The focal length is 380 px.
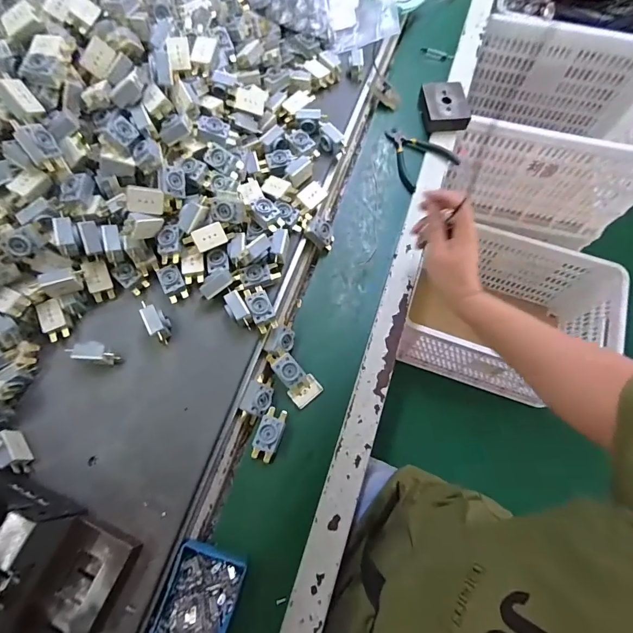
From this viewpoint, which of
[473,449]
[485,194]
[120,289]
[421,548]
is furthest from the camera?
[473,449]

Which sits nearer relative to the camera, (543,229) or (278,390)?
(278,390)

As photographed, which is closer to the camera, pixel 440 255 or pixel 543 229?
pixel 440 255

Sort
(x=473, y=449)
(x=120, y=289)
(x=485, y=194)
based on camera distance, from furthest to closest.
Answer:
(x=473, y=449), (x=485, y=194), (x=120, y=289)

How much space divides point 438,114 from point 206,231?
40.8 cm

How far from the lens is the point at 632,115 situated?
37.05 inches

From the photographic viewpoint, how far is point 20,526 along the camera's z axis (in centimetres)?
31.6

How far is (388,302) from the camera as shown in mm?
510

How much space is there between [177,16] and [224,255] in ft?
1.156

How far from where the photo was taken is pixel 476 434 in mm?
1115

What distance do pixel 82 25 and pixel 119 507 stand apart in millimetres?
583

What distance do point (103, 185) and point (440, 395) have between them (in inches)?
40.29

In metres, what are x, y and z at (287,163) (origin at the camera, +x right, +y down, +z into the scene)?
(-0.040, -0.215, 0.534)

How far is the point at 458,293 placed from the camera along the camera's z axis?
0.445m

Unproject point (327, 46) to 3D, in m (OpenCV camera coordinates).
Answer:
(0.018, -0.443, 0.623)

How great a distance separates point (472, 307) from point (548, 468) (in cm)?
83.4

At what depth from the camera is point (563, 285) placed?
3.657 ft

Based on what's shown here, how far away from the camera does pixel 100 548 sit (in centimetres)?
36.0

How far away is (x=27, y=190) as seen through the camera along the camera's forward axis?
0.436m

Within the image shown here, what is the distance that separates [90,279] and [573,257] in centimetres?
111.7

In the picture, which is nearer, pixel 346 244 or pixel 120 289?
pixel 120 289

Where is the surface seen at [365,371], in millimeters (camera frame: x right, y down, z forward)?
(61, 69, 477)

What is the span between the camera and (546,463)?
3.359 feet
